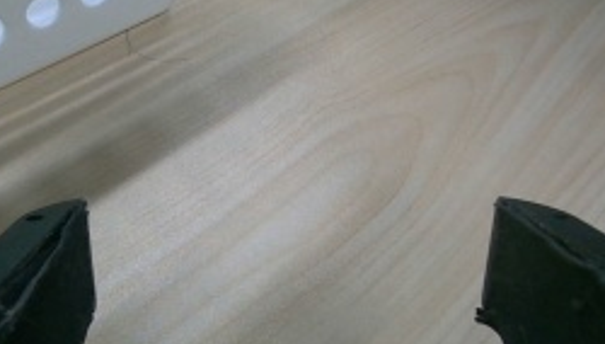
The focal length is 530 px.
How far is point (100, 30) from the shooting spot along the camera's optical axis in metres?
0.145

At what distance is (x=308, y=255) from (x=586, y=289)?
7.1 centimetres

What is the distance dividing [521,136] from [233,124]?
0.303ft

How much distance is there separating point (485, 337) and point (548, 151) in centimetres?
7.0

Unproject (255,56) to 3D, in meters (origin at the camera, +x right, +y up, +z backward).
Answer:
(-0.015, 0.036, -0.165)

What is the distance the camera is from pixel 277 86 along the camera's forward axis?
161mm

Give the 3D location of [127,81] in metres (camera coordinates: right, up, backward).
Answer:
(-0.051, 0.026, -0.148)

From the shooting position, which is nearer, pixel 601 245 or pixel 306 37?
pixel 601 245

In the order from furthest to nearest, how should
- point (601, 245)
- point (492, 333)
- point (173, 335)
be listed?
point (492, 333)
point (173, 335)
point (601, 245)

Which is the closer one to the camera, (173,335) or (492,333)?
(173,335)

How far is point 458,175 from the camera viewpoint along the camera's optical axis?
6.29 inches

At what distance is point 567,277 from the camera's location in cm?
7.7

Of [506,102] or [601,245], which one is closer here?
[601,245]

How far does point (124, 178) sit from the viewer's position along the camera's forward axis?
13.2 cm

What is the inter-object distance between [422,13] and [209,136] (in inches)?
3.82

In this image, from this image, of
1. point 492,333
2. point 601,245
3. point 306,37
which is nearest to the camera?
point 601,245

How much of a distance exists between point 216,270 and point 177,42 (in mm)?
75

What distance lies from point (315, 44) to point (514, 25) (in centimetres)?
8.1

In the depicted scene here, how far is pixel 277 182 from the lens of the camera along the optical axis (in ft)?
0.468

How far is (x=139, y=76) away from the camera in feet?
0.492

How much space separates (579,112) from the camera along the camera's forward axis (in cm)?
18.8

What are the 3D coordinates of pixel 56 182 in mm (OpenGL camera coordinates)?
(-62, -3, -126)

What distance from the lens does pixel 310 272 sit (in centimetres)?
13.2
